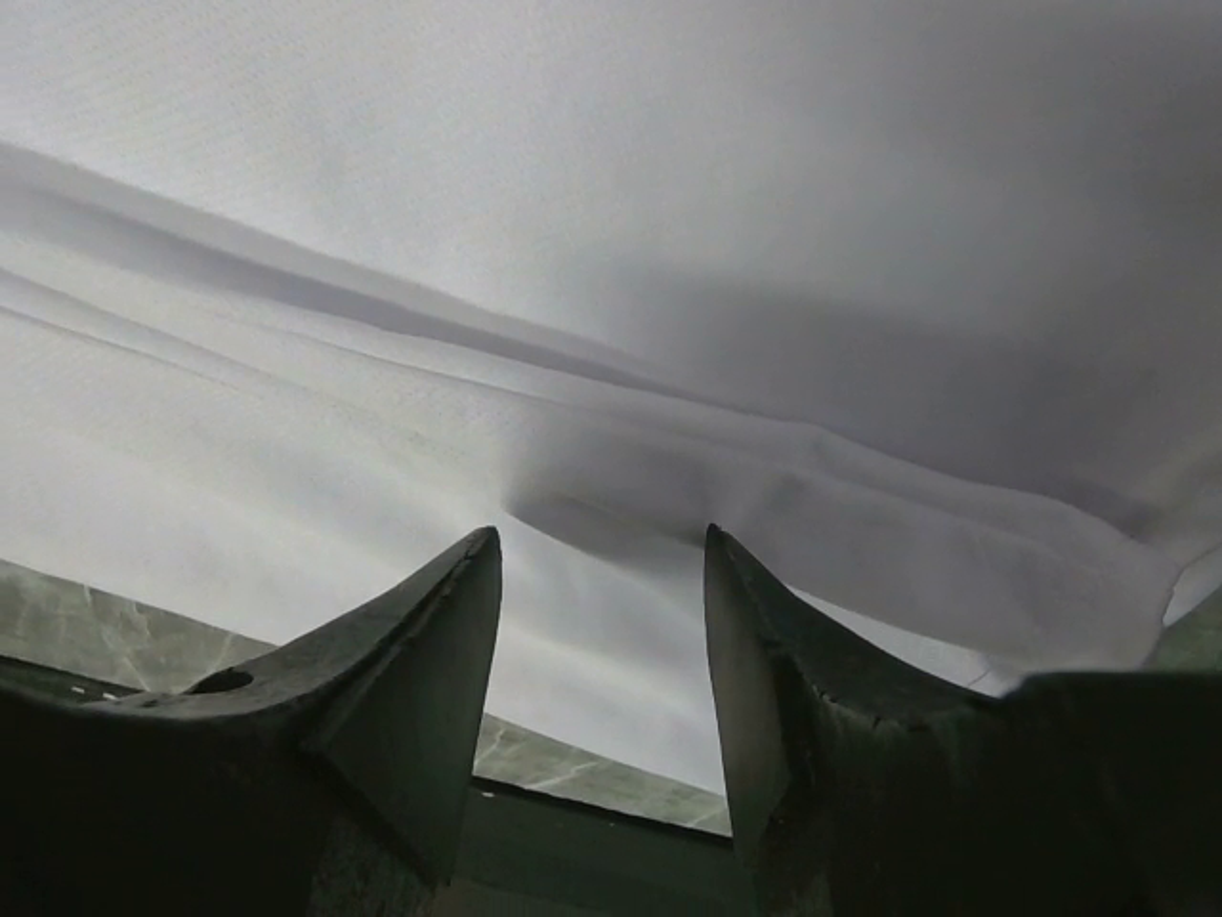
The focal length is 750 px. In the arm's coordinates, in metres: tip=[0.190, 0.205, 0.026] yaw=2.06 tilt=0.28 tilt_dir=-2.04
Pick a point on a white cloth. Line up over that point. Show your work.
White cloth: pixel (846, 281)
Where the gripper would land: (610, 510)
Gap right in the picture: about 0.040 m
Gap up in the picture: about 0.052 m
Picture right, in the arm's axes = (cos(yaw), sin(yaw)) = (cos(2.06), sin(2.06)) = (-0.470, 0.883)
Picture up, in the arm's axes = (-sin(yaw), cos(yaw)) = (-0.883, -0.470)
Move = gap right * picture right + gap up * picture up = 0.040 * (-0.470, 0.883) + 0.052 * (-0.883, -0.470) = (-0.065, 0.011) m
Target = tip + move = (0.190, 0.205) + (-0.065, 0.011) = (0.125, 0.216) m
Length of the move = sqrt((-0.065)^2 + 0.011^2) = 0.066 m
Already lined up (within 0.02 m)? 0.066 >= 0.02, so no
